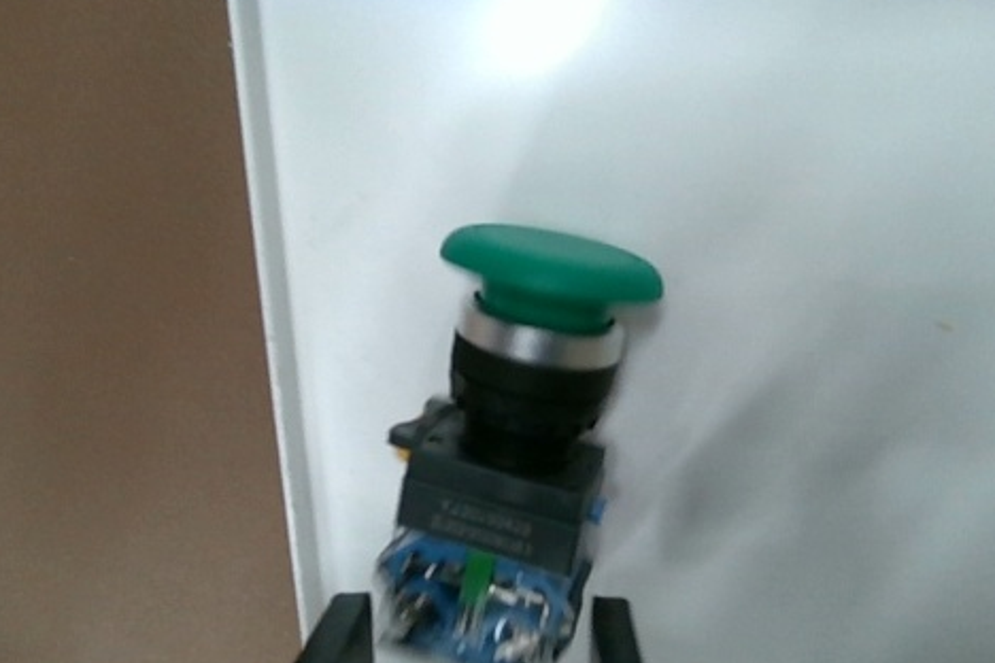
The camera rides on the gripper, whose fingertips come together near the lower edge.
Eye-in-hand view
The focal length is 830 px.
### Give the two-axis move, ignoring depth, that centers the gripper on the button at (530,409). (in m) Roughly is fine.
right: 0.01 metres and up: 0.05 metres

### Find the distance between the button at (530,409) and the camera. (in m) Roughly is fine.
0.15 metres

